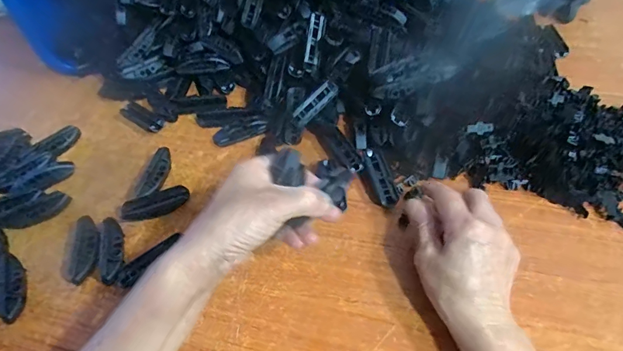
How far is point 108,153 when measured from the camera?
0.51 metres

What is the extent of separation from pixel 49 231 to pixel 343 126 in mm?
354

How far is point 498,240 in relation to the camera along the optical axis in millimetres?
337

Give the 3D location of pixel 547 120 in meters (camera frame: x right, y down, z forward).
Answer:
(0.246, -0.058, 0.428)

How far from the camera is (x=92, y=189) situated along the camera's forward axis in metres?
0.48

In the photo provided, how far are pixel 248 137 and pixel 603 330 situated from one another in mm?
403

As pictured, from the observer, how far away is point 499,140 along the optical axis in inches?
17.41

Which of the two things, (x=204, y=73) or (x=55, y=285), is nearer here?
(x=55, y=285)

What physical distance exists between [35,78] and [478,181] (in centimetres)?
63.9

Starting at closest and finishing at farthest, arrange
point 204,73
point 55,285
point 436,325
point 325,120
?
1. point 436,325
2. point 55,285
3. point 325,120
4. point 204,73

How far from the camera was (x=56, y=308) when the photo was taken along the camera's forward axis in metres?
0.39

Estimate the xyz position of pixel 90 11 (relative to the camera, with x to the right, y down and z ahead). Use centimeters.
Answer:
(-32.5, -24.1, 60.1)

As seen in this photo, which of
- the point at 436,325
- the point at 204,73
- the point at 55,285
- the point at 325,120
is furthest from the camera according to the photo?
the point at 204,73

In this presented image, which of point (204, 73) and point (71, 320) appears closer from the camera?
point (71, 320)

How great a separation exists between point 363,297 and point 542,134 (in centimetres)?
25.5

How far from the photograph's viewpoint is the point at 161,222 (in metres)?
0.44

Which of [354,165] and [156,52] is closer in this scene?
[354,165]

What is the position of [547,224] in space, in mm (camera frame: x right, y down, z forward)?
(239, 49, 414)

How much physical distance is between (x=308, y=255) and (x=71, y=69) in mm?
455

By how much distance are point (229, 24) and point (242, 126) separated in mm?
168

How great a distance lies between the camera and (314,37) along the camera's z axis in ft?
1.66

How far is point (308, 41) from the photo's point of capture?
50.3 cm

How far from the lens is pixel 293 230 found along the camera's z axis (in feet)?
1.19
